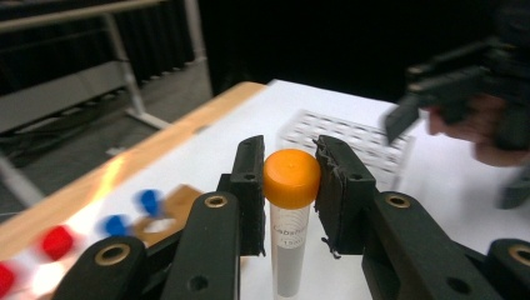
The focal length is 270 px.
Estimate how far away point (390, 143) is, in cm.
21.8
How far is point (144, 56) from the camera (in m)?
2.182
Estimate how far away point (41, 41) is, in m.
1.564
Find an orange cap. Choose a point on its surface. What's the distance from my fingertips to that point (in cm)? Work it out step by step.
Where the fingertips would meet: pixel (288, 168), depth: about 11.4 cm
Orange cap: pixel (291, 170), depth: about 9.2 cm
Forward = object depth - fingertip depth = 9.2 - 11.4 = -2.2 cm
Right of the fingertips: about 0.0 cm
Down from the fingertips: about -0.1 cm
Straight-line distance = sqrt(forward^2 + right^2 + down^2) = sqrt((-2.2)^2 + 0.0^2 + (-0.1)^2) = 2.2 cm
